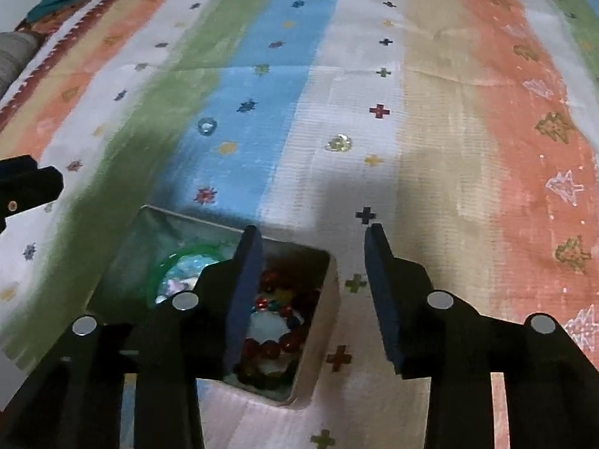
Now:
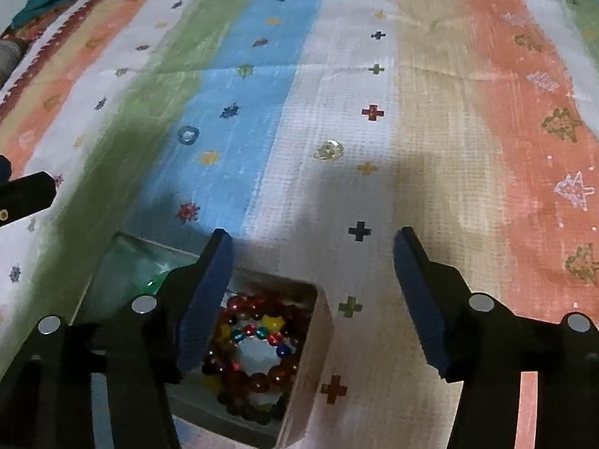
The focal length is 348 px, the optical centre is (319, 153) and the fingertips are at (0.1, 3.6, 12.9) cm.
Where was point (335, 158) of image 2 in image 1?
[344, 150]
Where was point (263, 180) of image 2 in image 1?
[277, 168]
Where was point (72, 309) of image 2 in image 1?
[90, 284]
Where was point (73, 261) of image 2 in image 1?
[92, 240]
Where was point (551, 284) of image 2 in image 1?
[543, 270]
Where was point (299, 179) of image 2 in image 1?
[311, 168]
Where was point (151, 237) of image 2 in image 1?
[176, 212]
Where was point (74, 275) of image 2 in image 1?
[93, 254]
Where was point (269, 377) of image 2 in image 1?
[279, 345]
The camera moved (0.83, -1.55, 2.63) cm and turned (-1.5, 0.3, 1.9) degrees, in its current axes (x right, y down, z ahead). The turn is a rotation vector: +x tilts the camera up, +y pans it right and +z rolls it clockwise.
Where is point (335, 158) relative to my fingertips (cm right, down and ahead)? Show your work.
Match in image 1: (344, 150)
Lens distortion: small
Corrected for the turn = (344, 150) rotated by (1.5, -0.3, -1.9) degrees = (342, 140)
Shift in y = 140 - 158 = -18 px
Pixels from centre = 140 - 153 = -13 px
Depth = (focal length * move down - pixels from centre * move ahead) / shift = (348 * (-1.55) - (-13) * 2.63) / (-18) = (-539.4 - (-34.19)) / (-18) = -505.21 / (-18) = 28.1 cm
Right of the camera = (x - centre x) * depth / focal length = (335 - 319) * 28.1 / 348 = 1.3 cm
Down from the camera = (y - centre y) * depth / focal length = (158 - 153) * 28.1 / 348 = 0.4 cm
Offset = (right, down, depth) - fingertips = (1.3, 0.4, 28.1) - (0.1, 3.6, 12.9) = (1.2, -3.2, 15.2) cm
Is that point where the fingertips would close? no
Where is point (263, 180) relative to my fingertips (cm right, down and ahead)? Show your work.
Match in image 1: (277, 168)
Lens distortion: small
Corrected for the turn = (277, 168) rotated by (1.5, -0.3, -1.9) degrees = (276, 160)
Shift in y = 160 - 180 = -20 px
Pixels from centre = 160 - 153 = 7 px
Depth = (focal length * move down - pixels from centre * move ahead) / shift = (348 * (-1.55) - 7 * 2.63) / (-20) = (-539.4 - 18.41) / (-20) = -557.81 / (-20) = 27.9 cm
Right of the camera = (x - centre x) * depth / focal length = (263 - 319) * 27.9 / 348 = -4.5 cm
Down from the camera = (y - centre y) * depth / focal length = (180 - 153) * 27.9 / 348 = 2.2 cm
Offset = (right, down, depth) - fingertips = (-4.5, 2.2, 27.9) - (0.1, 3.6, 12.9) = (-4.6, -1.4, 15.0) cm
Is that point where the fingertips would close? no
